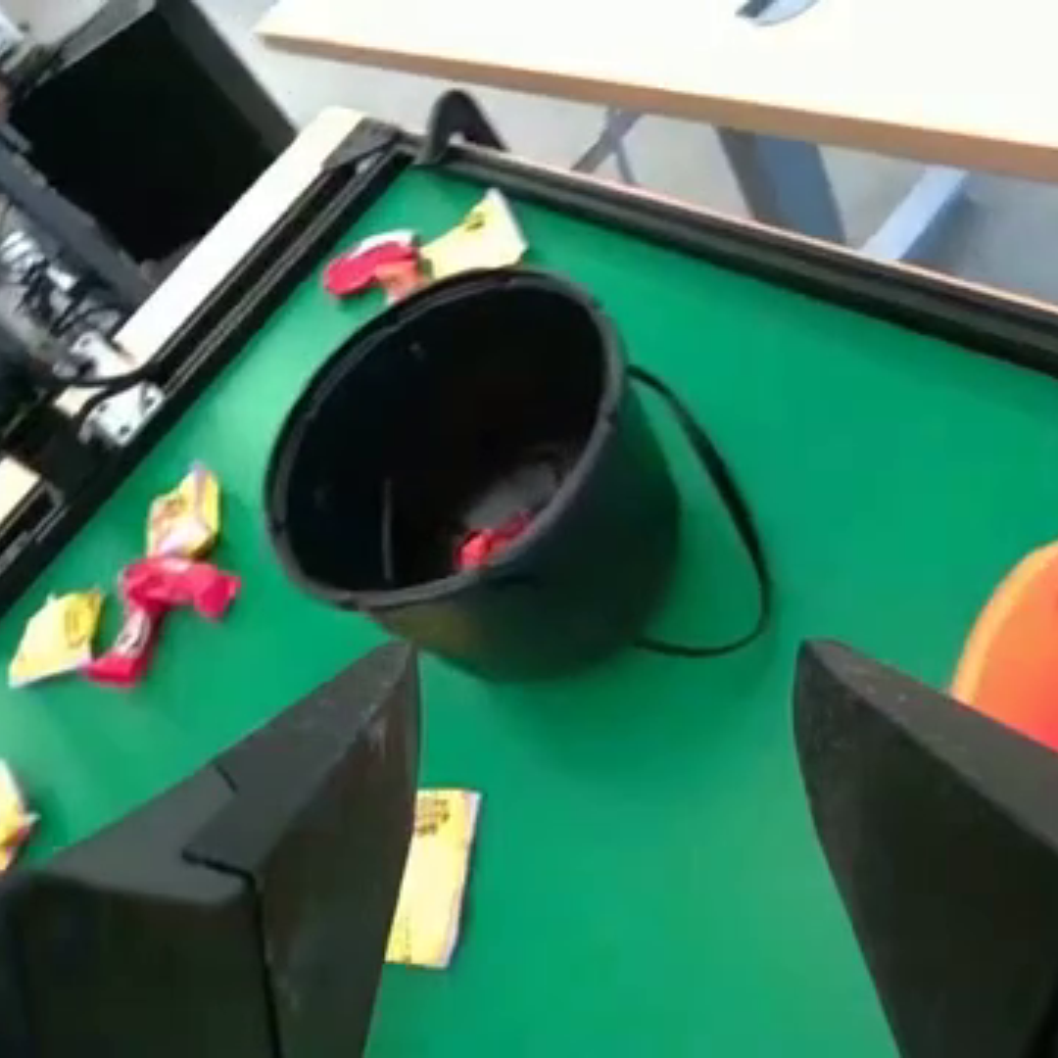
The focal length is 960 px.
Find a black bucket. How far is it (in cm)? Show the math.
Pixel: (468, 436)
Edges: (395, 305), (534, 674)
Size in pixels = √((534 − 395)² + (674 − 305)²) = 394 px
True size ≈ 19.0 cm
Depth = focal length × true size ÷ size in pixels = 960 × 19.0 ÷ 394 = 46.3 cm
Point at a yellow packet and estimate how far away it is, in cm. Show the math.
Pixel: (421, 941)
Edges: (418, 966), (447, 792)
Size in pixels = √((447 − 418)² + (966 − 792)²) = 176 px
True size ≈ 7.7 cm
Depth = focal length × true size ÷ size in pixels = 960 × 7.7 ÷ 176 = 42.0 cm
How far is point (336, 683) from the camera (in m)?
0.092
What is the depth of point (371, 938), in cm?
8.5
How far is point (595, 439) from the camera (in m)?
0.354
